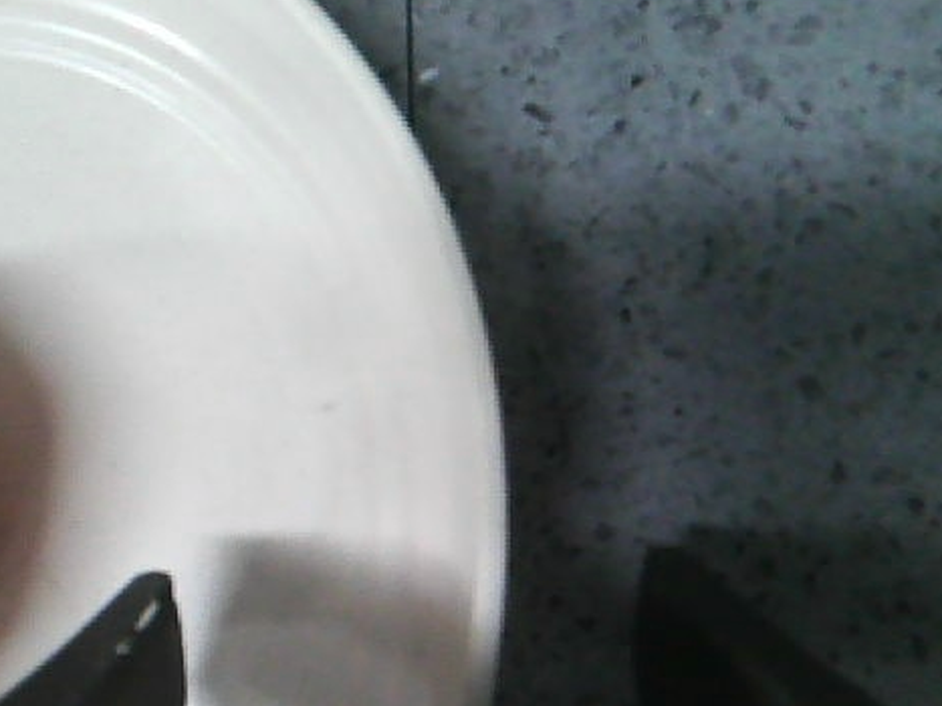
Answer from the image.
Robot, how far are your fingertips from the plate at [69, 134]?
95 mm in a straight line.
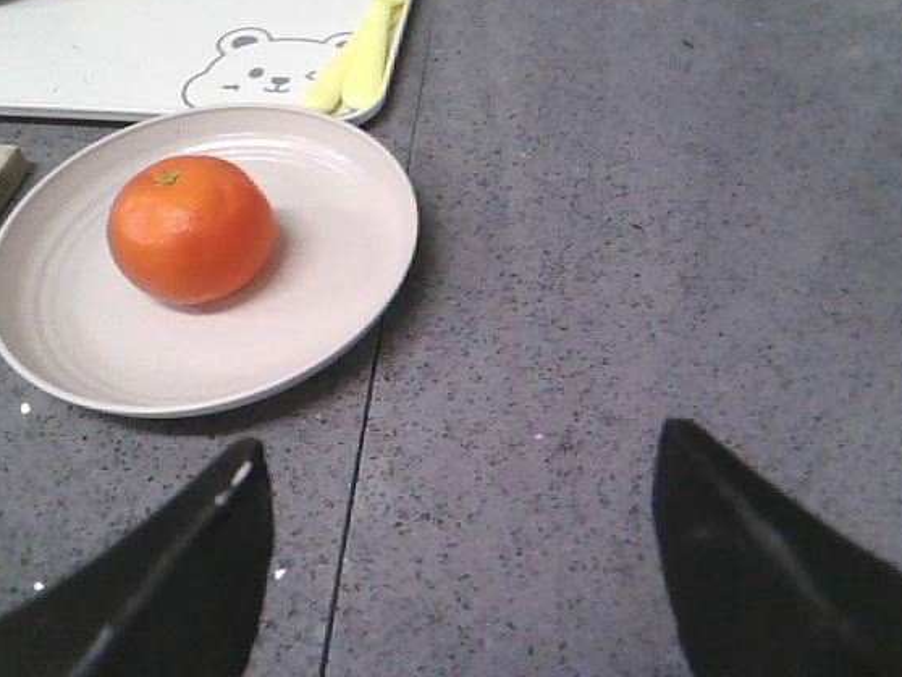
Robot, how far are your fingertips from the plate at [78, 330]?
310 mm in a straight line.
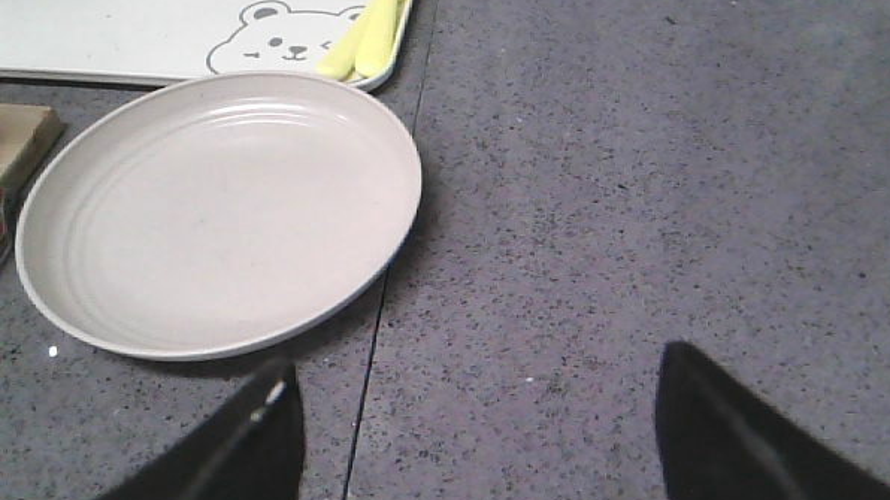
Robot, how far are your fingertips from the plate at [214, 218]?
320 mm in a straight line.
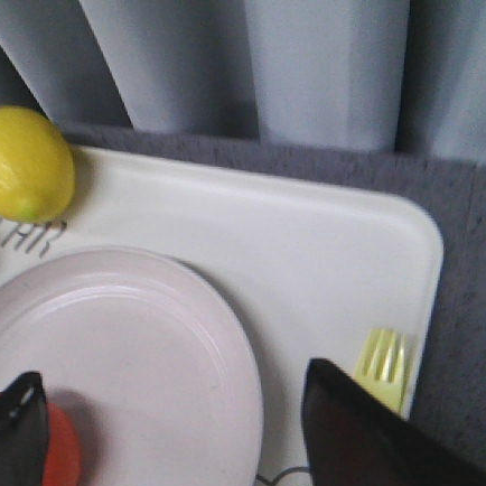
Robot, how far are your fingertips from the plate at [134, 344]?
208 mm in a straight line.
